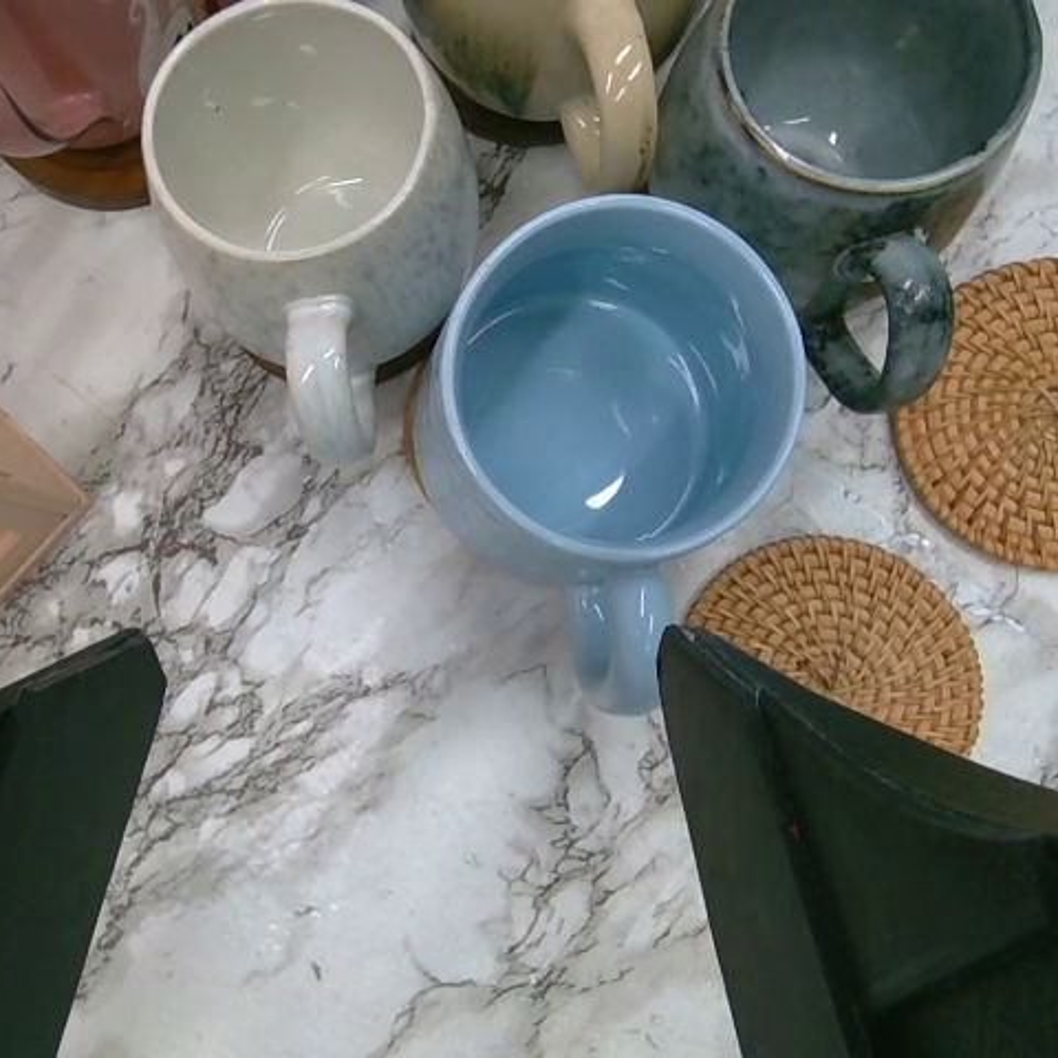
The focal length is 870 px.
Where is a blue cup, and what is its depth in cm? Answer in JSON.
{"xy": [607, 408], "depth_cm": 29.2}
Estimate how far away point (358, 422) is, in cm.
23.3
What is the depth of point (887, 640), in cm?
28.2
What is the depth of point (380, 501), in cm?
30.6
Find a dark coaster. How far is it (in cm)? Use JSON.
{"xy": [91, 177], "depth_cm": 31.7}
